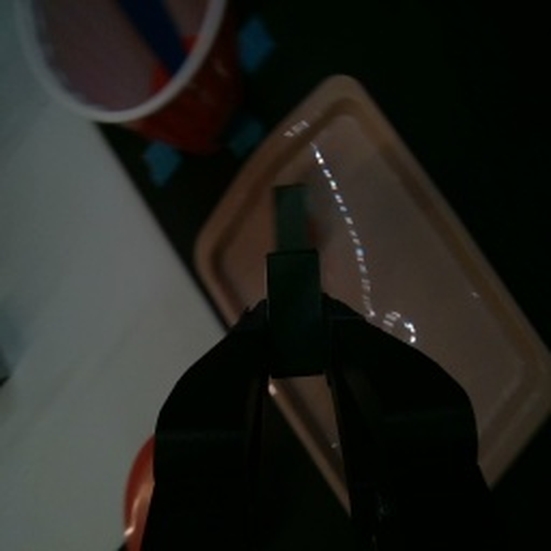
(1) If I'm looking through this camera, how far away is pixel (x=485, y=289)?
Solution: 215 mm
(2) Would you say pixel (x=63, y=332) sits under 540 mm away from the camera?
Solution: yes
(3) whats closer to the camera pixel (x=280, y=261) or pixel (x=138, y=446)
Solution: pixel (x=280, y=261)
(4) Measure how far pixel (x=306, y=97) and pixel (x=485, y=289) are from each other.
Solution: 154 mm
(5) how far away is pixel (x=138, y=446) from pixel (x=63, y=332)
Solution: 90 mm
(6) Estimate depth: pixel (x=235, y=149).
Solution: 245 mm
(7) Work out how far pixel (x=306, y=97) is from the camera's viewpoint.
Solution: 239 mm
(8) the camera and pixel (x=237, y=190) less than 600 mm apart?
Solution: yes
